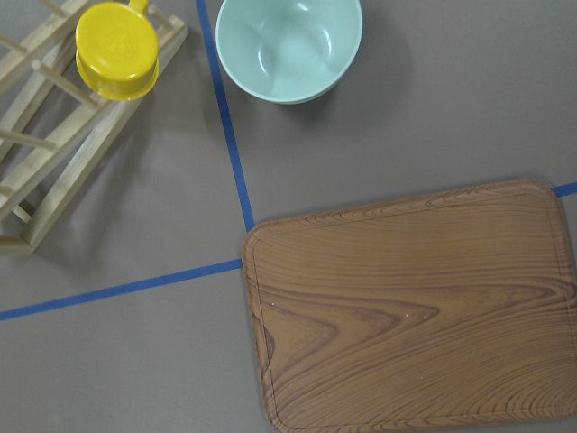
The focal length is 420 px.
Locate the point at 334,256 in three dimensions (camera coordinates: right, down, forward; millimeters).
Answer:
(45, 37, 407)

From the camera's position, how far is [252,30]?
16.48 inches

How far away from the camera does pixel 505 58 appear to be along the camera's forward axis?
0.400m

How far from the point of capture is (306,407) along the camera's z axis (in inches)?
15.98

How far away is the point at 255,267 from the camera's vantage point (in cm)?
42.1

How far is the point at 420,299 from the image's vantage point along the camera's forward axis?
0.388 m

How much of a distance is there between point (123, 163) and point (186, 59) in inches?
5.24

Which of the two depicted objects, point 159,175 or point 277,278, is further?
point 159,175

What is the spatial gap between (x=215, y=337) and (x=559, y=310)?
1.061 feet

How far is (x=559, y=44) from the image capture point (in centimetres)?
39.2

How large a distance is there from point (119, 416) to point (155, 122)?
0.320 meters

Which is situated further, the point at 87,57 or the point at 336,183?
the point at 336,183

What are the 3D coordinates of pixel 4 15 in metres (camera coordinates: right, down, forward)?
(-0.342, -0.245, 0.500)

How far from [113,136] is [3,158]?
0.146 m

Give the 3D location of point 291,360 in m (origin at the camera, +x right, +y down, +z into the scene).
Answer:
(0.003, 0.138, 0.411)

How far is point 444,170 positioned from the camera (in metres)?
0.405

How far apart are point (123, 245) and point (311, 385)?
0.814ft

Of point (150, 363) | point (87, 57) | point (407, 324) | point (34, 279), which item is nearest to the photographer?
point (87, 57)

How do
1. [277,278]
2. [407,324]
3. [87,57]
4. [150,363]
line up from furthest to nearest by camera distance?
[150,363], [277,278], [407,324], [87,57]

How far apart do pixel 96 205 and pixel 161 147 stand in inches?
3.88

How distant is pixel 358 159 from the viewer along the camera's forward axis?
1.376ft

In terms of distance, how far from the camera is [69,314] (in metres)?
0.466
